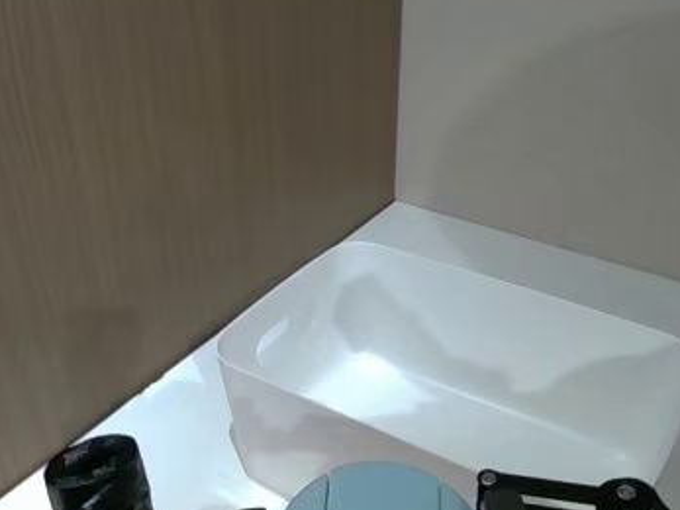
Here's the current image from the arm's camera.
Find the distance between the white box located at (285, 405) and the camera. In millimeters, please. Tell me briefly. I'd estimate 505 millimeters.
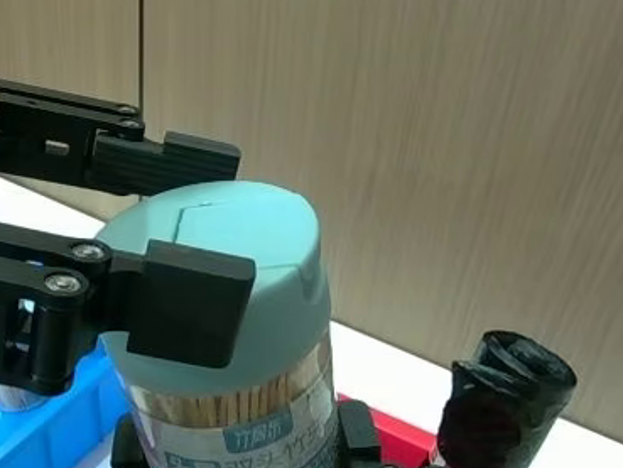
Find the distance between the point at (363, 223) and the camera. In millimeters, please. Tell me briefly. I'd estimate 564 millimeters.
